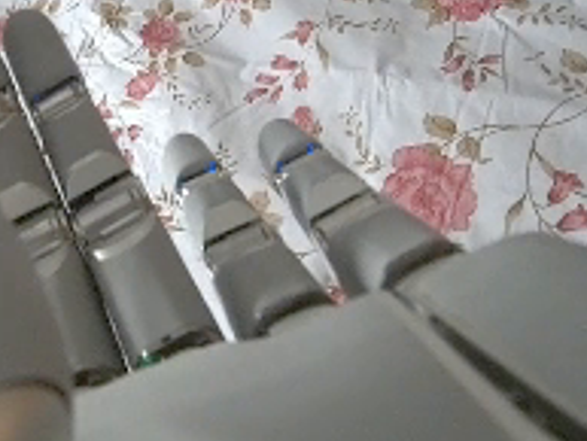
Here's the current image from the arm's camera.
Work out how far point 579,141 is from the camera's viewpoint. 668 millimetres
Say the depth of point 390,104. 705 millimetres
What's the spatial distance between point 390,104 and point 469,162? 87 millimetres
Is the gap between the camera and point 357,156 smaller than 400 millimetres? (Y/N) N
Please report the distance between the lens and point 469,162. 677 millimetres
